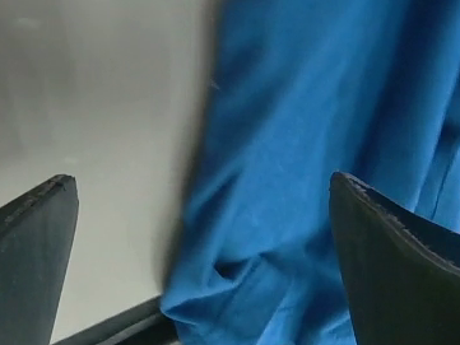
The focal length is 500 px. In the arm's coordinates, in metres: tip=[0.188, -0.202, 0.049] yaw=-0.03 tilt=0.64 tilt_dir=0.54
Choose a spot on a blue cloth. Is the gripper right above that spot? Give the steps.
Blue cloth: at (422, 31)
Going straight down, the gripper lands at: (142, 125)
Offset right in the picture ≈ 0.133 m
Offset up in the picture ≈ 0.012 m
Picture right, in the arm's axes = (cos(yaw), sin(yaw)) = (cos(-0.03), sin(-0.03)) = (1.000, -0.030)
Picture up, in the arm's axes = (-sin(yaw), cos(yaw)) = (0.030, 1.000)
Move = offset right * picture right + offset up * picture up = 0.133 * (1.000, -0.030) + 0.012 * (0.030, 1.000) = (0.133, 0.008) m
New position = tip + move = (0.188, -0.202) + (0.133, 0.008) = (0.321, -0.194) m
Distance to move = sqrt(0.133^2 + 0.008^2) = 0.133 m
Lined up (within 0.02 m)? 0.133 >= 0.02, so no
